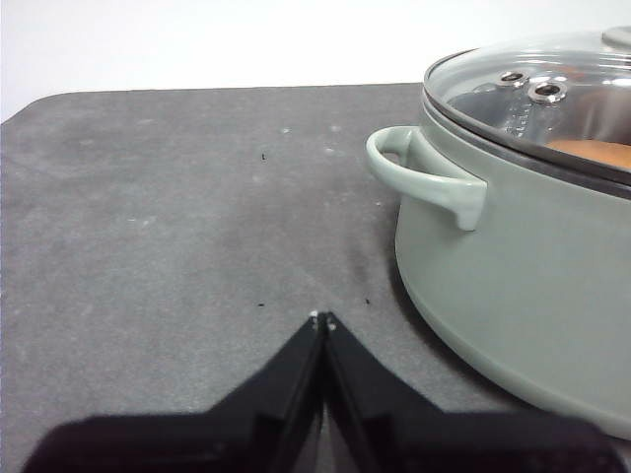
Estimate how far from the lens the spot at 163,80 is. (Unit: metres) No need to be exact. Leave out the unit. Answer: 0.71
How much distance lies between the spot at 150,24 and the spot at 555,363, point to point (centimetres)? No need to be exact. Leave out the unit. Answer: 70
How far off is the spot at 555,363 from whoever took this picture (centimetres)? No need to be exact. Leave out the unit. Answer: 19
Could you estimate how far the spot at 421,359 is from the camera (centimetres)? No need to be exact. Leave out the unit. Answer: 26
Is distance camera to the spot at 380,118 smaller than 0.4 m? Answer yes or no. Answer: No
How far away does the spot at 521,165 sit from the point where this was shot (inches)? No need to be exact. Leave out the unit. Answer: 7
